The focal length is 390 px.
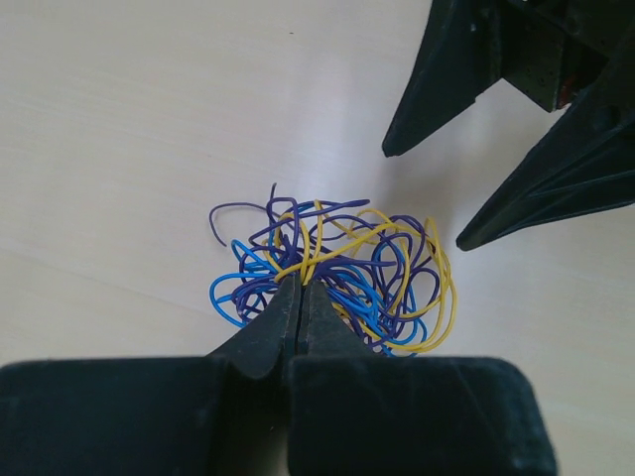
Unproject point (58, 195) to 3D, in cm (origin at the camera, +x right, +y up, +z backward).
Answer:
(-20.1, 3.7, -29.5)

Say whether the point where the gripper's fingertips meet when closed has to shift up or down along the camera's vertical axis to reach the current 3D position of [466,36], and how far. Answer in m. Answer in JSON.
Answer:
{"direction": "up", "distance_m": 0.114}

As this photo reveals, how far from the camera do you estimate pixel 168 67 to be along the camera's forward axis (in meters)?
0.32

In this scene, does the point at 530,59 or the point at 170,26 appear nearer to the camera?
the point at 530,59

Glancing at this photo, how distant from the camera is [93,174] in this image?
0.30 metres

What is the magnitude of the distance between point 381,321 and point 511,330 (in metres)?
0.15

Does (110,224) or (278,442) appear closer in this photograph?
(278,442)

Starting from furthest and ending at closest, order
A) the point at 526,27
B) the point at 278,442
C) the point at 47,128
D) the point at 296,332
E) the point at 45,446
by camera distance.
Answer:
1. the point at 47,128
2. the point at 526,27
3. the point at 296,332
4. the point at 278,442
5. the point at 45,446

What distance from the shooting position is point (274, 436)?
0.06 meters

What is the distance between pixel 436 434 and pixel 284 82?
1.053 ft

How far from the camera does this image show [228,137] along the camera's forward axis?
0.30m

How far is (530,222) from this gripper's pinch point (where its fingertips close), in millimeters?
107

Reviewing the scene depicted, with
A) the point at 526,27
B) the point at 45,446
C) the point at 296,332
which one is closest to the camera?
the point at 45,446

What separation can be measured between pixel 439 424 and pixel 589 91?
0.14 metres

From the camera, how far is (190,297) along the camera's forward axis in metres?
0.28

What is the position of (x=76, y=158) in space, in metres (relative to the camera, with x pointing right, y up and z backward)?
(-0.190, 0.067, -0.301)

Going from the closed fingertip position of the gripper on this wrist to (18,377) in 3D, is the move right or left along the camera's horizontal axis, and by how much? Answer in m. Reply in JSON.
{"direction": "left", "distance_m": 0.020}

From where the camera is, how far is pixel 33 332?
0.27 meters

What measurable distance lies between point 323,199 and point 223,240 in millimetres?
81

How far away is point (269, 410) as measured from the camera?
0.05m

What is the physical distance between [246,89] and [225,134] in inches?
1.65

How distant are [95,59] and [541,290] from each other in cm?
39.6

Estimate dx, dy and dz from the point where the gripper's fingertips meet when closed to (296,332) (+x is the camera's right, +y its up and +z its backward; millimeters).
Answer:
(0, -5, 57)

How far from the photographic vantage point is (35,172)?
29.8 centimetres

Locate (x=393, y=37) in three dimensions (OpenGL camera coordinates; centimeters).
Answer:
(6.1, 17.3, -32.3)

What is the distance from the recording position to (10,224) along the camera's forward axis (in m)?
0.29

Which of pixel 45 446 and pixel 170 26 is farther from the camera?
pixel 170 26
